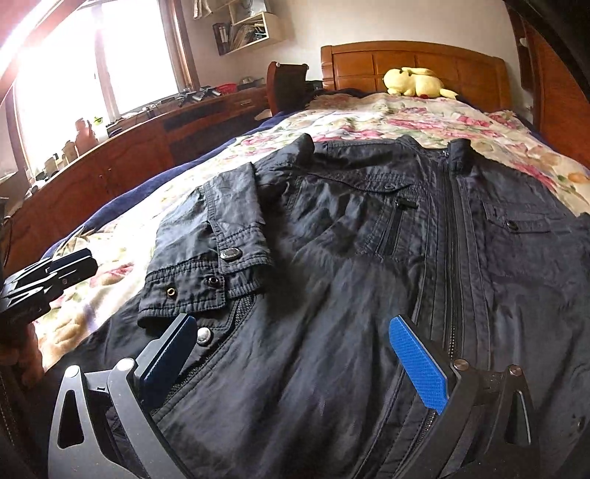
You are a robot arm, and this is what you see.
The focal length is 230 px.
Range to the spot at pixel (388, 171)?
Answer:
about 295 mm
Range to the spot at pixel (219, 327)?
Answer:
about 144 mm
Range to the spot at pixel (338, 79)?
Answer:
about 1304 mm
Range to the spot at pixel (277, 404)?
Answer:
about 90 mm
